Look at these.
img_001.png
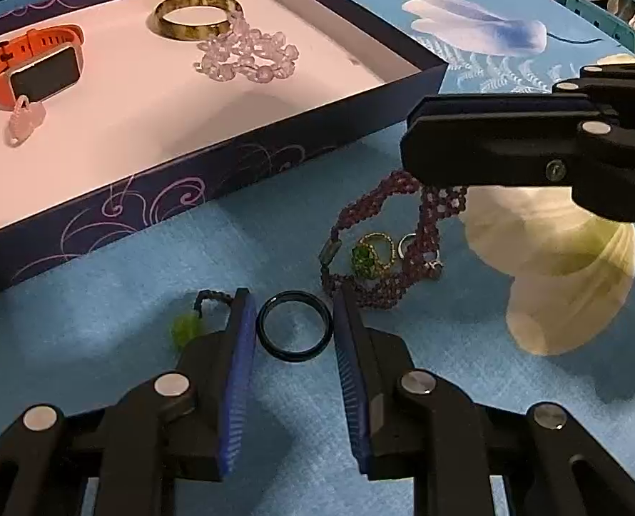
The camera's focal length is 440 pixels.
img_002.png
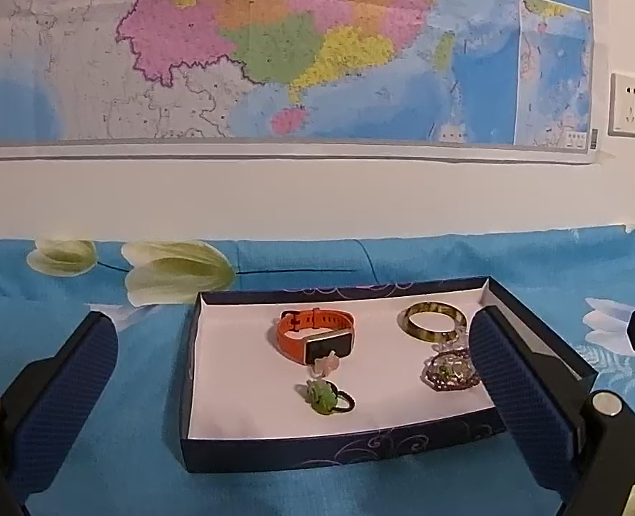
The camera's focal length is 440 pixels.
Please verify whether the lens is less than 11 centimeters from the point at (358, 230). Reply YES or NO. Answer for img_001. NO
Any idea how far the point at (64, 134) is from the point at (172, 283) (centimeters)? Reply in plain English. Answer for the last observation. The actual distance between the point at (64, 134) and the point at (172, 283) is close to 20.1 centimeters.
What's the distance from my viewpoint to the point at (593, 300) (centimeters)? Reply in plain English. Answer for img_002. The distance from the camera to the point at (593, 300) is 43.7 centimeters.
